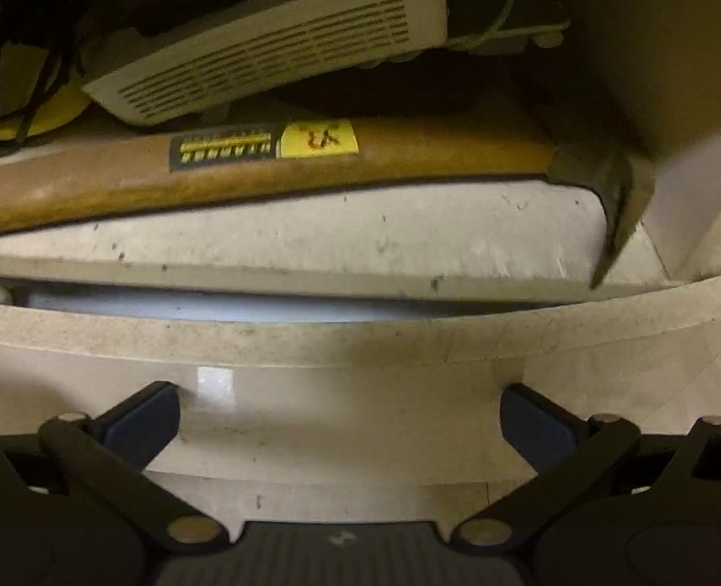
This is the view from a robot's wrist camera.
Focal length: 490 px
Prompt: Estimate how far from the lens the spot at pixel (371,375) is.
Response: 12.8 cm.

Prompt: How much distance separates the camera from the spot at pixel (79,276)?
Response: Estimated at 15.5 cm.

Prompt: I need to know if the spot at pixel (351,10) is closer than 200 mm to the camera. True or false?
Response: true

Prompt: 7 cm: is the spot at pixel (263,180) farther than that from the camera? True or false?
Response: true

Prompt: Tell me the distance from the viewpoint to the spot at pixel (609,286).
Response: 16.9 cm from the camera.

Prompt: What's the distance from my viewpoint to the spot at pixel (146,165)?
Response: 15.0 cm from the camera.

